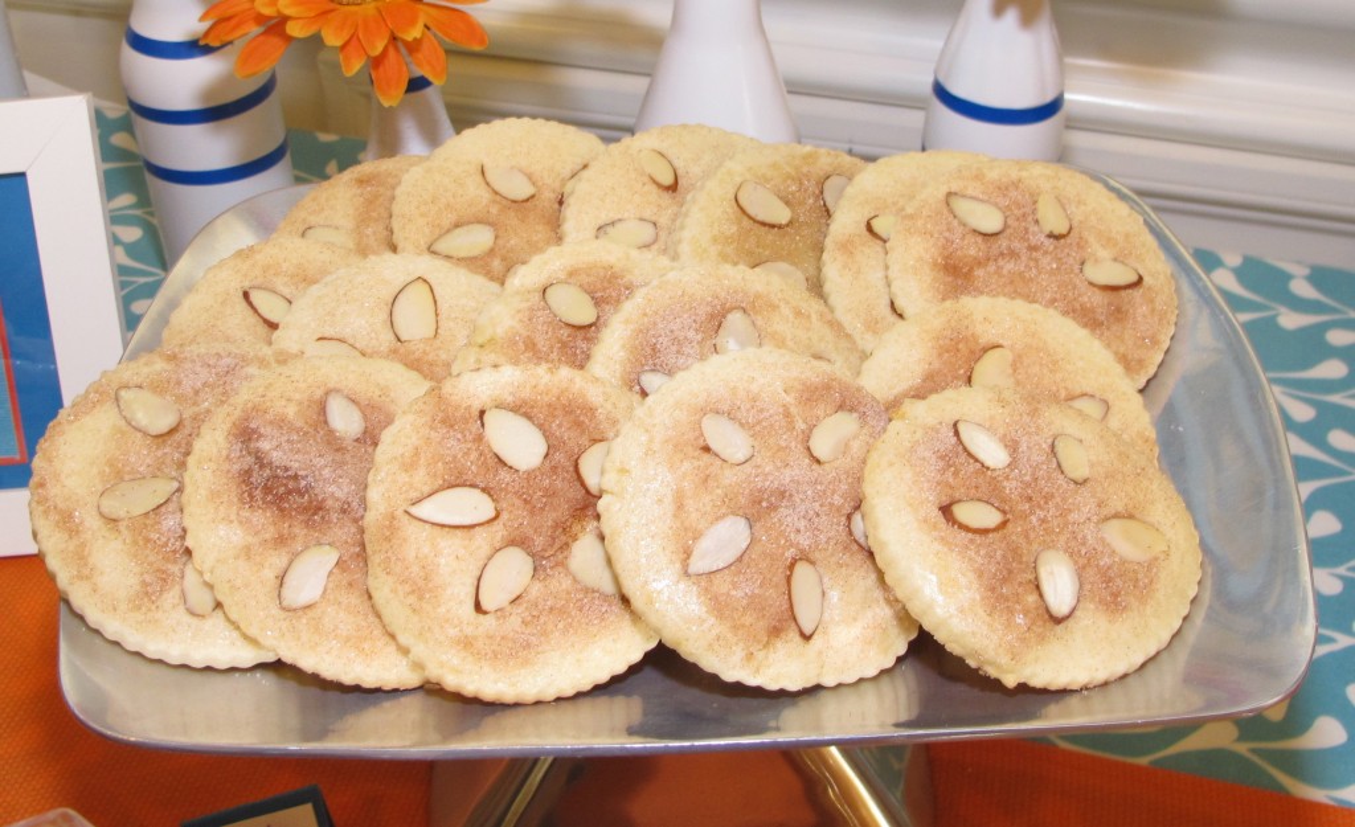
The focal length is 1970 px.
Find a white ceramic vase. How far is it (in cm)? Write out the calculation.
Location: (408, 122)
Opposite edges: (361, 158), (441, 98)
Size in pixels = √((441 − 361)² + (158 − 98)²) = 100 px
Real size ≈ 3.4 cm
Distance from the camera = focal length × real size ÷ size in pixels = 1970 × 3.4 ÷ 100 = 67.0 cm
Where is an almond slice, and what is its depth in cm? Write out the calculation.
Location: (454, 507)
Opposite edges: (405, 508), (494, 506)
Size in pixels = √((494 − 405)² + (508 − 506)²) = 89 px
Real size ≈ 2.1 cm
Distance from the camera = focal length × real size ÷ size in pixels = 1970 × 2.1 ÷ 89 = 46.5 cm
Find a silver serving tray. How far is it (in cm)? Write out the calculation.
Location: (876, 711)
Opposite edges: (69, 701), (1302, 549)
Size in pixels = √((1302 − 69)² + (701 − 549)²) = 1242 px
Real size ≈ 29.4 cm
Distance from the camera = focal length × real size ÷ size in pixels = 1970 × 29.4 ÷ 1242 = 46.6 cm
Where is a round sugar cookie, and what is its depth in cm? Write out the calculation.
Location: (752, 522)
Opposite edges: (700, 363), (806, 684)
Size in pixels = √((806 − 700)² + (684 − 363)²) = 338 px
Real size ≈ 8.2 cm
Distance from the camera = focal length × real size ÷ size in pixels = 1970 × 8.2 ÷ 338 = 47.8 cm
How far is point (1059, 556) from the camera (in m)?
0.477
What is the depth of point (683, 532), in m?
0.468
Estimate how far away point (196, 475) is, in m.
0.480
